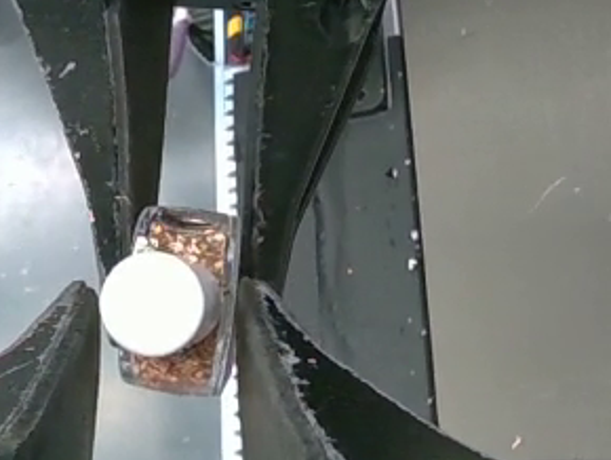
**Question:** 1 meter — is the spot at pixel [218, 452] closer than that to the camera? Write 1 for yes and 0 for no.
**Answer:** 1

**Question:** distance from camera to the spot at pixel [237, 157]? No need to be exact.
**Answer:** 0.54 meters

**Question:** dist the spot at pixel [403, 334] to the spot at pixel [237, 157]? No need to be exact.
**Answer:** 0.16 meters

